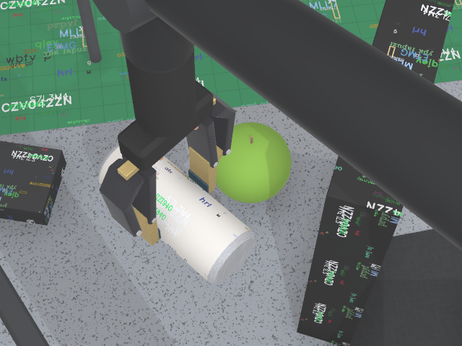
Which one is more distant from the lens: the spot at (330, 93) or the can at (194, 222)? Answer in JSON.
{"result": "can at (194, 222)"}
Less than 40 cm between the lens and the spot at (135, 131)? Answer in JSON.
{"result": false}
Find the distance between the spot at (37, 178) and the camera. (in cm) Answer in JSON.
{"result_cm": 86.0}
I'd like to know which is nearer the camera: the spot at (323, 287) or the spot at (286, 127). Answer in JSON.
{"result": "spot at (323, 287)"}
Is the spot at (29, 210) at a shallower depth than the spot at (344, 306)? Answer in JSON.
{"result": false}
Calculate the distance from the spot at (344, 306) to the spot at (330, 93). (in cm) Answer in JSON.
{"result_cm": 43.0}
